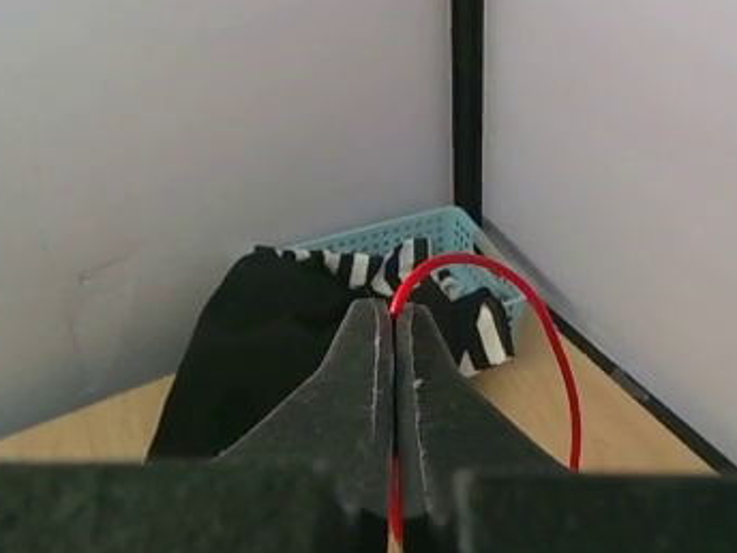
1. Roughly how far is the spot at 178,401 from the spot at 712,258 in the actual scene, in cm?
About 56.1 centimetres.
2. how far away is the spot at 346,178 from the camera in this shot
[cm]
About 107.8 centimetres.
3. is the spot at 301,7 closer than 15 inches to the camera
Nope.
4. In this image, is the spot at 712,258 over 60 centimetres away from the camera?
Yep.
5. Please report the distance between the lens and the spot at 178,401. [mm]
About 904 millimetres.
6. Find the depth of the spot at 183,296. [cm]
About 104.9 centimetres.
